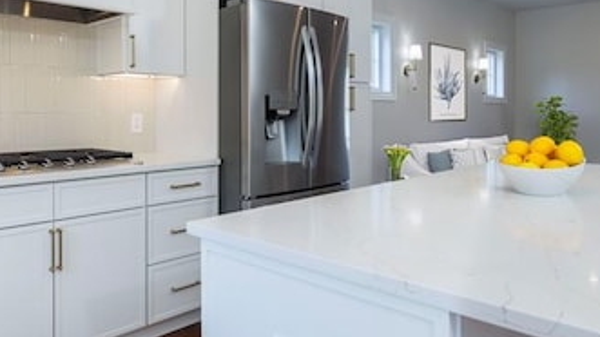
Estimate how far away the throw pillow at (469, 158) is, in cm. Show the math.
Endpoints: (452, 161), (488, 156)
Real size ~ 33.0 cm
Apparent size = sqrt((488 - 452)**2 + (161 - 156)**2) = 36 px
Focal length ~ 510 px
Distance = focal length * real size / apparent size = 510 * 33.0 / 36 = 467.5 cm
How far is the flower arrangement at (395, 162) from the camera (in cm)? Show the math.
Endpoints: (396, 144), (396, 180)
Real size ~ 31.8 cm
Apparent size = 180 - 144 = 36 px
Distance = focal length * real size / apparent size = 510 * 31.8 / 36 = 450.5 cm
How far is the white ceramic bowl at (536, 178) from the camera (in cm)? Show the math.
Endpoints: (498, 169), (584, 169)
Real size ~ 27.0 cm
Apparent size = 584 - 498 = 86 px
Distance = focal length * real size / apparent size = 510 * 27.0 / 86 = 160.1 cm
